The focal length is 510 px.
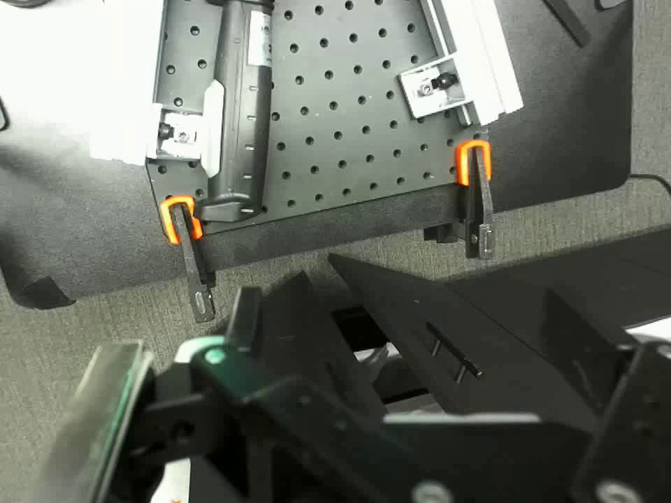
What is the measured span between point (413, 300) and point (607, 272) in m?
0.54

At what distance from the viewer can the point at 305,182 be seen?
0.45m

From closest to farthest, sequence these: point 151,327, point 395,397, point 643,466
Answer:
1. point 643,466
2. point 395,397
3. point 151,327

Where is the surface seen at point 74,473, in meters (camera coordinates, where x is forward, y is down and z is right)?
(0.079, 0.035, -0.041)

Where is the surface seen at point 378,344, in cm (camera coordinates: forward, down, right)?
(122.5, 22.2, 10.1)

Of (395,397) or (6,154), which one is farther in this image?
(395,397)

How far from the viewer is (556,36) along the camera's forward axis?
0.47 m

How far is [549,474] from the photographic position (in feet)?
0.28

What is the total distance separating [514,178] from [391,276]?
697 millimetres

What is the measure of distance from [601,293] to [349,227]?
0.84 m

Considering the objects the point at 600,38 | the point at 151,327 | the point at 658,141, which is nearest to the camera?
the point at 600,38

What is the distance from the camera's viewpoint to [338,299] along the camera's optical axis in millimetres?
1313

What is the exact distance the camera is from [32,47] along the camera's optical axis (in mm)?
392

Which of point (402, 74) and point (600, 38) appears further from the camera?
point (600, 38)

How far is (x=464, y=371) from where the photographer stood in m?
0.67

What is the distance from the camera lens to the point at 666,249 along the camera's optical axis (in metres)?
1.29

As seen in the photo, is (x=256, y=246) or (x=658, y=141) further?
(x=658, y=141)

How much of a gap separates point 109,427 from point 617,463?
0.268 feet

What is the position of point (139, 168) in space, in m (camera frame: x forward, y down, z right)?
(0.429, -0.071, -0.167)

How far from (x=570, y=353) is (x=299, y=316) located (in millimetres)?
873

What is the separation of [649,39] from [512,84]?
1147 millimetres

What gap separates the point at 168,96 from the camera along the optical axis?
40.8 cm

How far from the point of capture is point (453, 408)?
0.60 m
